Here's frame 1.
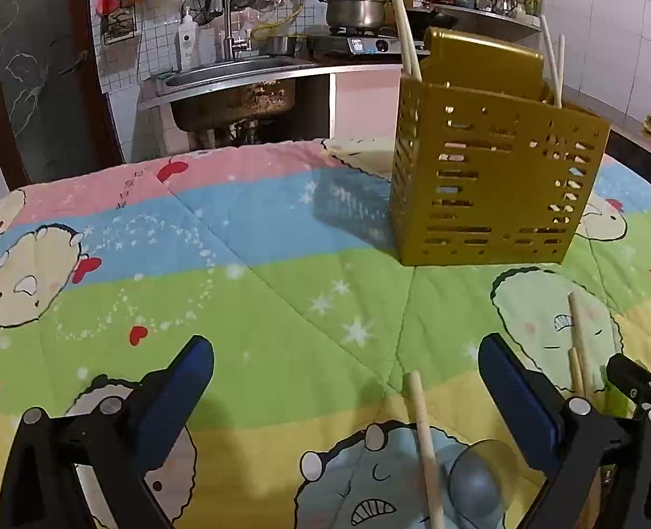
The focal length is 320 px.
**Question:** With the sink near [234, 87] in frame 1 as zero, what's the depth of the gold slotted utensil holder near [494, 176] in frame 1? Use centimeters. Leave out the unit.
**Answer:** -69.4

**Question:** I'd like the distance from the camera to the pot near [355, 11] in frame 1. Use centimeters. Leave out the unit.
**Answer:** 97.4

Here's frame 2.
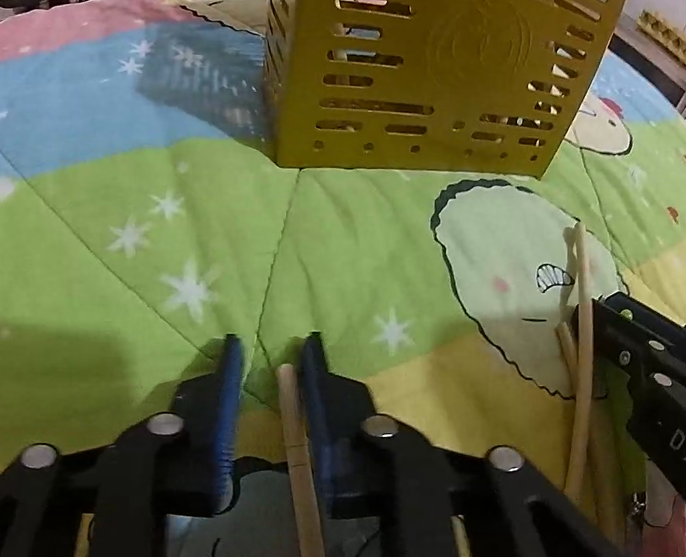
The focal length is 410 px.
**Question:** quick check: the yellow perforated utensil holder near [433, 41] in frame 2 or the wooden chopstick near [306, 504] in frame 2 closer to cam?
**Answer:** wooden chopstick

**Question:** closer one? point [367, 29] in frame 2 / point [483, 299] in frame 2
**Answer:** point [367, 29] in frame 2

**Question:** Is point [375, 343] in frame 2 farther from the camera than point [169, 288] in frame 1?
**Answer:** no

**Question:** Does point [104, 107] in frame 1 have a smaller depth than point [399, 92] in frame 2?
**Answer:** no

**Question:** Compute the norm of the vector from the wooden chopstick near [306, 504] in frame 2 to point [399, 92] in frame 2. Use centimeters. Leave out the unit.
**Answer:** 14.7

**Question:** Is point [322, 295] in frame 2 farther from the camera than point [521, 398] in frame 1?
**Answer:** yes

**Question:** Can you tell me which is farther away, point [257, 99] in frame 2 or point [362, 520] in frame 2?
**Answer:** point [257, 99] in frame 2

